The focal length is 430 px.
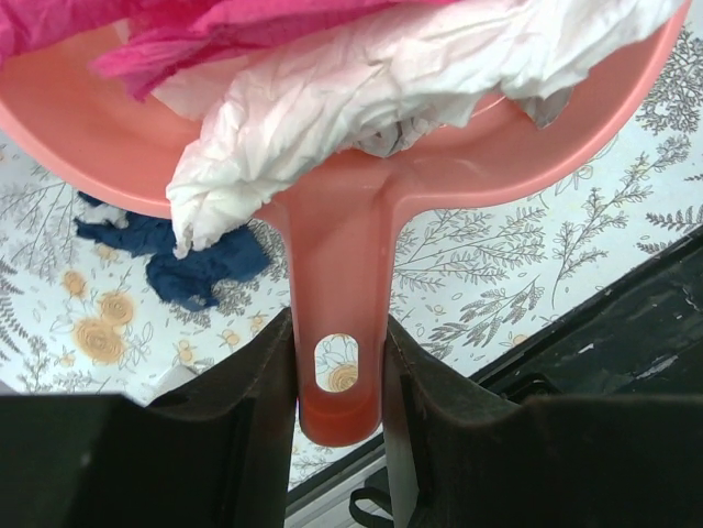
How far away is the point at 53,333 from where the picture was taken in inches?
14.68

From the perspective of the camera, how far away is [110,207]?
313mm

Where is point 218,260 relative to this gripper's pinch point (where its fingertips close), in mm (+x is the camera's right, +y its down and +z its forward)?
(-89, -24, 162)

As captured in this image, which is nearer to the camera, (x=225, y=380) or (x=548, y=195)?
(x=225, y=380)

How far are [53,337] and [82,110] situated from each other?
356 mm

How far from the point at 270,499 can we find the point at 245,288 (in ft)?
0.786

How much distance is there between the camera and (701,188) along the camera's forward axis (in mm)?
264

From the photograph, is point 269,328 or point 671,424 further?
point 269,328

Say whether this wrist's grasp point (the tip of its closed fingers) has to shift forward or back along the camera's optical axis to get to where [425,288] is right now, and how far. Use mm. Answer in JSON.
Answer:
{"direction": "forward", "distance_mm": 164}

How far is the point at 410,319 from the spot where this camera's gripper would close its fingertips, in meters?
0.184

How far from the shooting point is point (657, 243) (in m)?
0.280

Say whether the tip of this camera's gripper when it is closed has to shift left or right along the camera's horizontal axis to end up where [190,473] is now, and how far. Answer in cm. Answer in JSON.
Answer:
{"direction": "left", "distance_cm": 1.9}

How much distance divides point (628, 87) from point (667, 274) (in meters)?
0.264

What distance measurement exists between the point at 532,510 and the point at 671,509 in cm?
1.4

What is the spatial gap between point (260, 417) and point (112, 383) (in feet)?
1.201

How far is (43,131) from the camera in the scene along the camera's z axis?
0.085 metres

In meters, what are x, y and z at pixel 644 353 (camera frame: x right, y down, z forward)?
(0.224, 0.064, 0.317)

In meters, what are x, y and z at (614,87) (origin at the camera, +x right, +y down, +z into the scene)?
(0.060, -0.039, 0.093)

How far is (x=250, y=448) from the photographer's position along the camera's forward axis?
0.079m

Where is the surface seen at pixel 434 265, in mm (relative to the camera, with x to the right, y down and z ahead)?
(65, -2, 305)

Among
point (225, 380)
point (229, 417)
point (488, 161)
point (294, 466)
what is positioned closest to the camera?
point (229, 417)

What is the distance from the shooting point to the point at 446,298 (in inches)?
12.39

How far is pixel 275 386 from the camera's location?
0.102 metres

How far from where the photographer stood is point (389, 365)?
11.7 centimetres

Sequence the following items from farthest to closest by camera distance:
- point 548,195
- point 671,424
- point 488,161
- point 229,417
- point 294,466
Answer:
point 294,466 → point 548,195 → point 488,161 → point 229,417 → point 671,424

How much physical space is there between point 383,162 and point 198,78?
49 mm

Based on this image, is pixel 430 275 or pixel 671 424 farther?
pixel 430 275
